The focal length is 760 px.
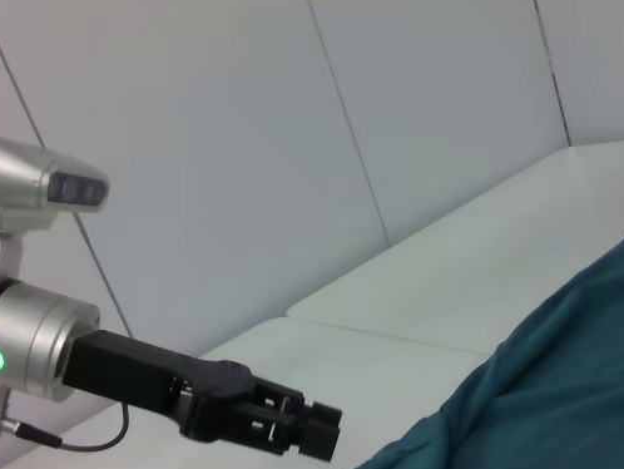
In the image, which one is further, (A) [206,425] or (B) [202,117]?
(B) [202,117]

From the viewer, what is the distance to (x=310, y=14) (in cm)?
99.8

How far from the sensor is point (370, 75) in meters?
1.050

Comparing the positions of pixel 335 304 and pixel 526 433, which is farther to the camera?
pixel 335 304

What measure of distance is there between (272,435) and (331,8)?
2.280 feet

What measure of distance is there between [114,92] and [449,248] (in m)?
0.446

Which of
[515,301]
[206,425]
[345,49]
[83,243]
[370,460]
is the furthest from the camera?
[345,49]

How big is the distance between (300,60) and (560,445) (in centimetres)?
64.9

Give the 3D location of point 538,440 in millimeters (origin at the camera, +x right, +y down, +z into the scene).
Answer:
(151, 138, 500)

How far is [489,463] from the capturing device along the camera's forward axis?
49.4cm

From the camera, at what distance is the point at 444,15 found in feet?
3.622

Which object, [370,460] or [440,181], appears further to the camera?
[440,181]

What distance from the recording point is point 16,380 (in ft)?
1.489

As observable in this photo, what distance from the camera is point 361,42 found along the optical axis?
1.039 meters

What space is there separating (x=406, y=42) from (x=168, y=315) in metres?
0.502

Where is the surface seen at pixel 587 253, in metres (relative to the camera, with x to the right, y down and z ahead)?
(0.286, 0.020, 0.786)

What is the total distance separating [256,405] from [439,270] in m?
0.486

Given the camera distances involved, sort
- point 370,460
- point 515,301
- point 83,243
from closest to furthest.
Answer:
point 370,460 < point 515,301 < point 83,243

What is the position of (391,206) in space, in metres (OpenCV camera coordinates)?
(0.114, -0.040, 1.083)

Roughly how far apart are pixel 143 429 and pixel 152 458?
0.254 feet

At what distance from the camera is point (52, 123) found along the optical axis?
85.0 cm

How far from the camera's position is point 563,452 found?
0.479 m

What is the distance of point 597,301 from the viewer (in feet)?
2.193
